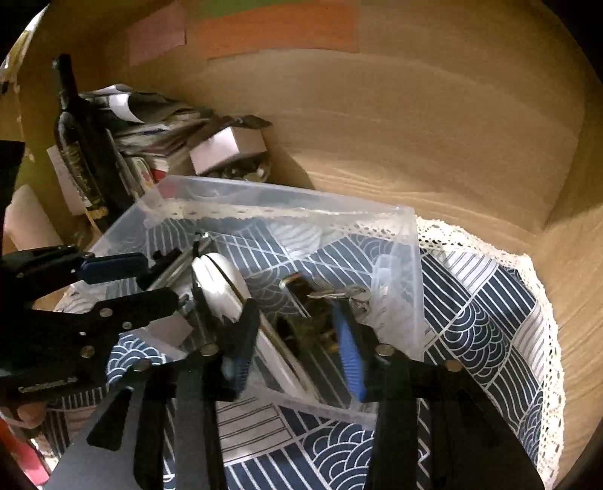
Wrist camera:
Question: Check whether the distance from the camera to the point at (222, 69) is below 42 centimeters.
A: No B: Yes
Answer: B

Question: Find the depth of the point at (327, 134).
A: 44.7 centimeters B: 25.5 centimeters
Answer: B

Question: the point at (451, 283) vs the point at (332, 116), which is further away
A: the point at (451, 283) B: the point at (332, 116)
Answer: B

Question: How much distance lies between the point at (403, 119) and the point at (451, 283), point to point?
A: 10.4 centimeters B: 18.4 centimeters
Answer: B

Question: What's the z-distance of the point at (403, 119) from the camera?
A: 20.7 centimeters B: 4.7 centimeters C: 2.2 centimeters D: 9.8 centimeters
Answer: A

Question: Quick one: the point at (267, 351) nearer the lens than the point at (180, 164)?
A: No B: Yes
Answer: B

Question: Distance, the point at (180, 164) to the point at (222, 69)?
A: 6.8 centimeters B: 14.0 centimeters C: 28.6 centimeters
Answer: B

